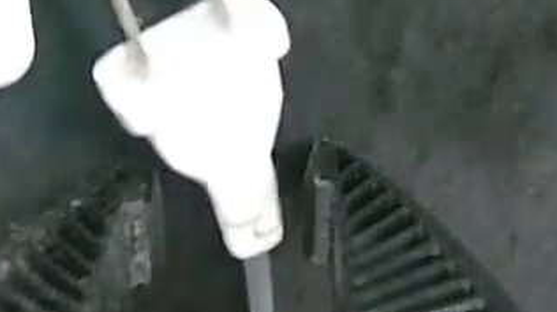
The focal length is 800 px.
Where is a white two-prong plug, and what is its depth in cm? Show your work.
Location: (191, 83)
Edges: (148, 137), (286, 28)
Apparent size = sqrt((286 - 148)**2 + (137 - 28)**2) = 176 px
Actual size ~ 2.5 cm
Depth = focal length * actual size / apparent size = 800 * 2.5 / 176 = 11.4 cm
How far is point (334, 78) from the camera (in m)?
0.12
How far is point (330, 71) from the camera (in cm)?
12.2
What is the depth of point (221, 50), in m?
0.11
